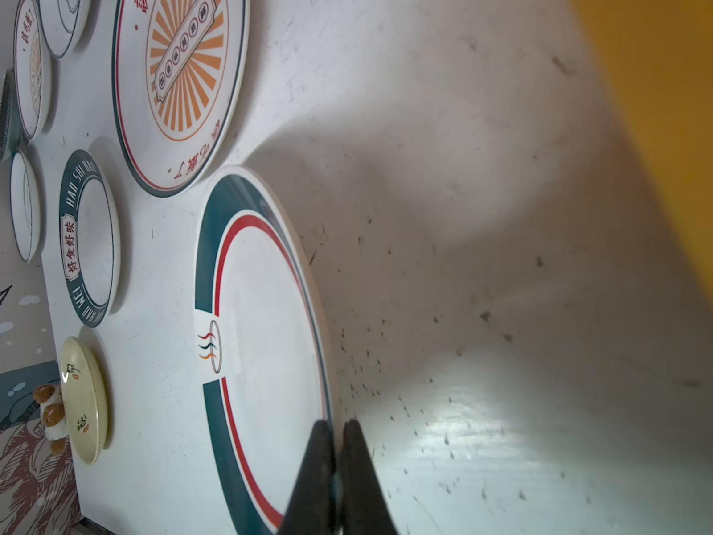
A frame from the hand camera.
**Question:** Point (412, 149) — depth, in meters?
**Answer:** 0.123 m

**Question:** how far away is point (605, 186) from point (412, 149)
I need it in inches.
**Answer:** 2.5 in

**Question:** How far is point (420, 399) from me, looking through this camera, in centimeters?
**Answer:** 13.2 cm

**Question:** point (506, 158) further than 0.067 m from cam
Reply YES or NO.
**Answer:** YES

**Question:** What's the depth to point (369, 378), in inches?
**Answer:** 5.7 in

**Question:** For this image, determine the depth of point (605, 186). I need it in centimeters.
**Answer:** 9.4 cm

